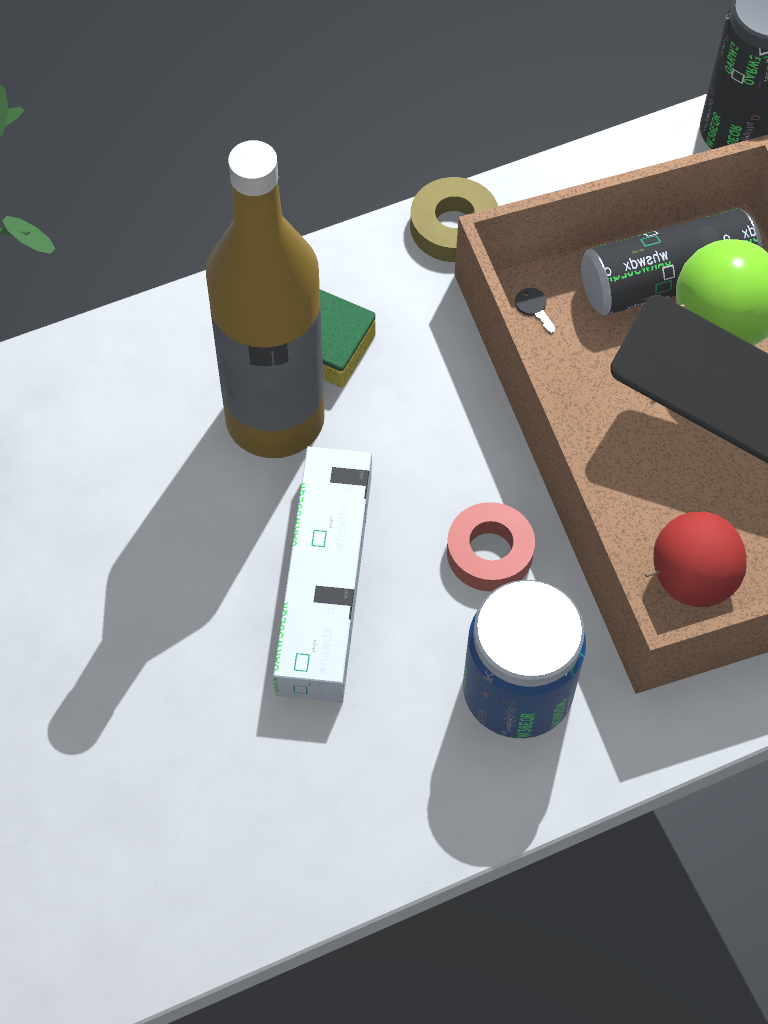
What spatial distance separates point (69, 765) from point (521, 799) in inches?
12.25

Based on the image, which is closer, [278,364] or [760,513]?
[278,364]

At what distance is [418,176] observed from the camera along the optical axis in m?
2.378

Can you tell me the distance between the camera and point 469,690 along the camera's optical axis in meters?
1.227

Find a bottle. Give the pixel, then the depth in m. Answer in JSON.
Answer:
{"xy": [266, 315], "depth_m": 1.187}

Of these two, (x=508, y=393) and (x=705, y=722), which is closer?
(x=705, y=722)

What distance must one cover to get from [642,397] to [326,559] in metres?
0.288

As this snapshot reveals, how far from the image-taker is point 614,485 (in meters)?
1.339

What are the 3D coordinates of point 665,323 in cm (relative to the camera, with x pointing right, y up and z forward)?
(20.7, 13.8, 131.7)

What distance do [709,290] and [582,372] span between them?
12.3 cm

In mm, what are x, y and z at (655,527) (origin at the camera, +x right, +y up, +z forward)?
(200, -11, 1322)

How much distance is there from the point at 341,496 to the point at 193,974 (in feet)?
1.148

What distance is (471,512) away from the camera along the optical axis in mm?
1308

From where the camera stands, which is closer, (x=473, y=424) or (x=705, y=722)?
(x=705, y=722)

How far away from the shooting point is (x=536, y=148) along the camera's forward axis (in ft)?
7.880

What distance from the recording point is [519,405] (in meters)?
1.349

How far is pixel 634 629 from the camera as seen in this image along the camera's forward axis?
1.219 metres

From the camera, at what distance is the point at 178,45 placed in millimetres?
2484
